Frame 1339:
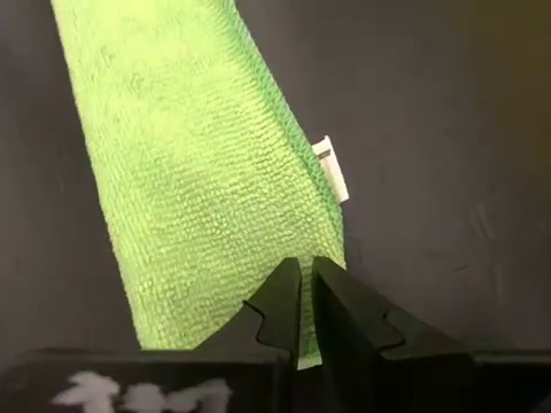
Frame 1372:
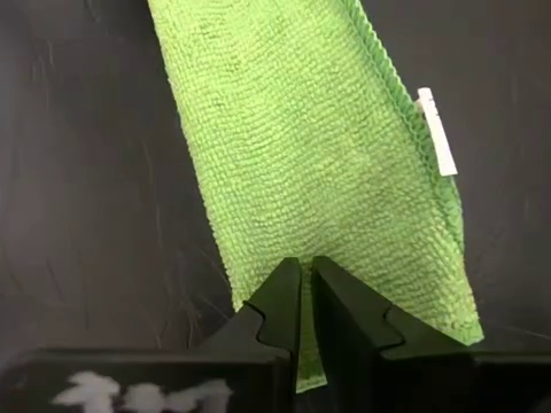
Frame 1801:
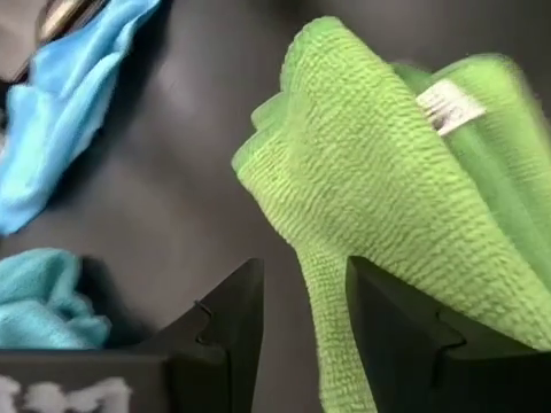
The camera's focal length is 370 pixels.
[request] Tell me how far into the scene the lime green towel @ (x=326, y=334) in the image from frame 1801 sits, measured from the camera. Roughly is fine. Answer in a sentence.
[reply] Measured from the camera, the lime green towel @ (x=326, y=334) in the image from frame 1801 is 12 cm away.
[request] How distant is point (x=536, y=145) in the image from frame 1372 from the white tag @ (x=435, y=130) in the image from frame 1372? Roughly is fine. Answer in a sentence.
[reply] The direct distance between the white tag @ (x=435, y=130) in the image from frame 1372 and point (x=536, y=145) in the image from frame 1372 works out to 4 cm.
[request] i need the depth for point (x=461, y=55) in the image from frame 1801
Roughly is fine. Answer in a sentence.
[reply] From where the picture was taken, point (x=461, y=55) in the image from frame 1801 is about 16 cm away.
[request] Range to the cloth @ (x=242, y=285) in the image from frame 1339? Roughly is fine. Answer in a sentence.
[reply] The range from the camera to the cloth @ (x=242, y=285) in the image from frame 1339 is 11 cm.
